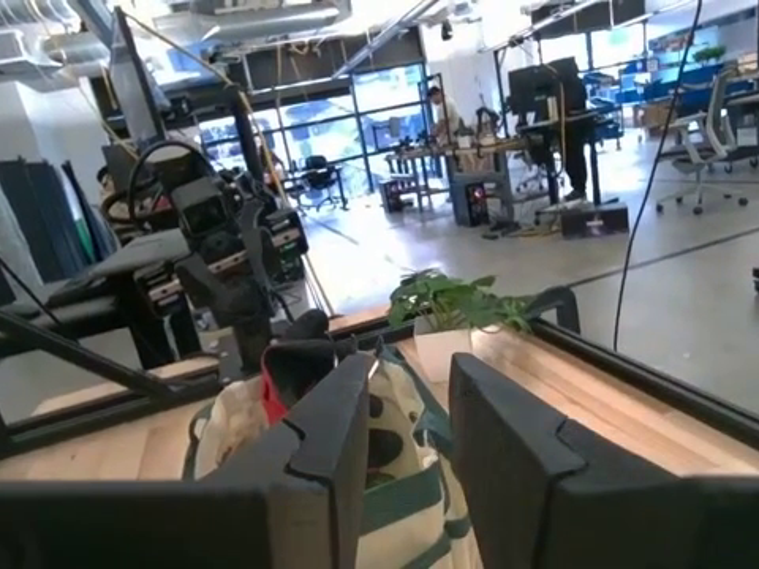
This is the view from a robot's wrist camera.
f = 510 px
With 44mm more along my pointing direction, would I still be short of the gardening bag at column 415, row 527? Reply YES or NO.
YES.
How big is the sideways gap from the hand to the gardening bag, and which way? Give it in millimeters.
About 14mm to the right, I think.
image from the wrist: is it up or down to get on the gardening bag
Shift down, then it points at the gardening bag.
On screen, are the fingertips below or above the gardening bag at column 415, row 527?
The fingertips appear above the gardening bag at column 415, row 527 in the camera image.
